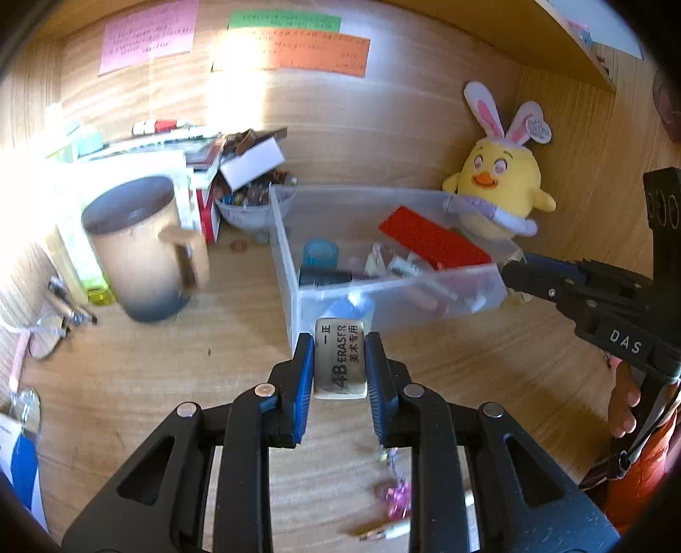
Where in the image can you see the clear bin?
(294, 255)

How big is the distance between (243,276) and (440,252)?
0.21m

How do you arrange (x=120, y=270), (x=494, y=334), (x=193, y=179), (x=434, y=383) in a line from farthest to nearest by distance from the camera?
(x=494, y=334) > (x=193, y=179) > (x=434, y=383) > (x=120, y=270)

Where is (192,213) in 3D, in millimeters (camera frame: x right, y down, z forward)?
(-161, -67, 245)

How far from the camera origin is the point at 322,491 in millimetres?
125

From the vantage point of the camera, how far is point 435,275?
186 millimetres

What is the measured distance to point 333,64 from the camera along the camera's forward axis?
0.27m

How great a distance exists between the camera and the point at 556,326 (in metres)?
0.26

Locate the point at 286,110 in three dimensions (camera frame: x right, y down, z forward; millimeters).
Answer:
(-74, -224, 300)

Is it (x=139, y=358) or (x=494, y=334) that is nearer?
(x=139, y=358)

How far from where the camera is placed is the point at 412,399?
0.235ft

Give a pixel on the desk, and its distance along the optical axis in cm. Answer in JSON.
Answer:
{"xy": [170, 383], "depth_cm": 16.2}

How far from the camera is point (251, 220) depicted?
0.29 meters

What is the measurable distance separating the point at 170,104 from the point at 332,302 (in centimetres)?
33.4

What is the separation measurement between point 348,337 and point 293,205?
20.3 centimetres

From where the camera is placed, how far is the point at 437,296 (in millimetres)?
208

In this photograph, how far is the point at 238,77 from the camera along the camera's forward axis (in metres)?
0.25

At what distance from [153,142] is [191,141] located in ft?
0.15

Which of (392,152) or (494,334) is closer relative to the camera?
(494,334)
